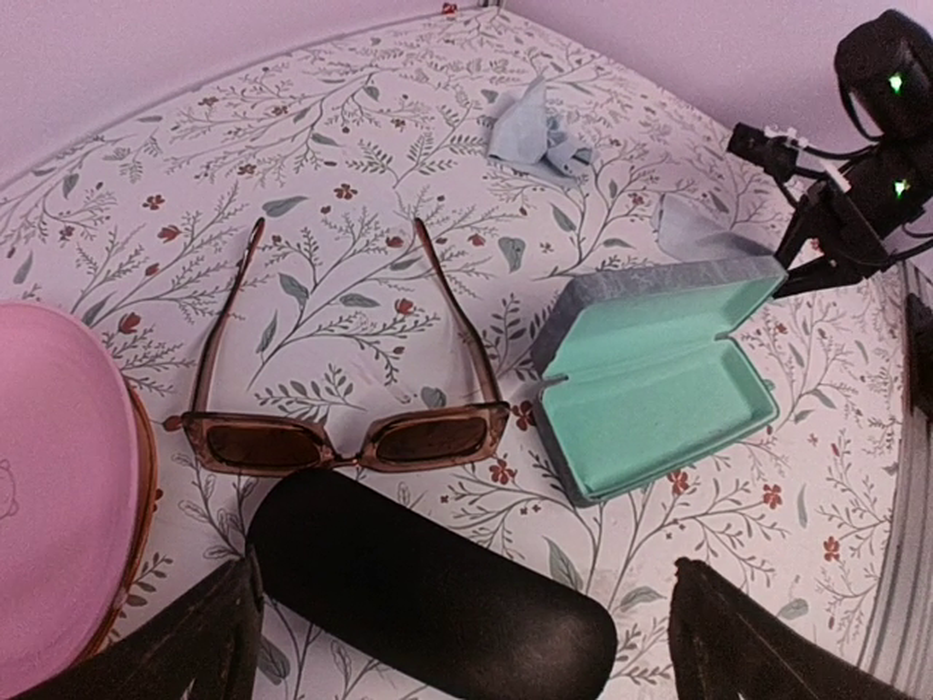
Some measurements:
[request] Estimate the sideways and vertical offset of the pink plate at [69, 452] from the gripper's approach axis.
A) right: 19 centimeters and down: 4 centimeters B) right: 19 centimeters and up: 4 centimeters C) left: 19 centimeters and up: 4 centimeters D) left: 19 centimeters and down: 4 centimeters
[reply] D
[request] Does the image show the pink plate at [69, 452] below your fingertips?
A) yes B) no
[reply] B
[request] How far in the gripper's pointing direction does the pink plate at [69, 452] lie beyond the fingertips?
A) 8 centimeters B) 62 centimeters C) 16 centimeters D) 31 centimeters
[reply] A
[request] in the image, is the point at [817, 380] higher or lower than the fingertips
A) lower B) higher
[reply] B
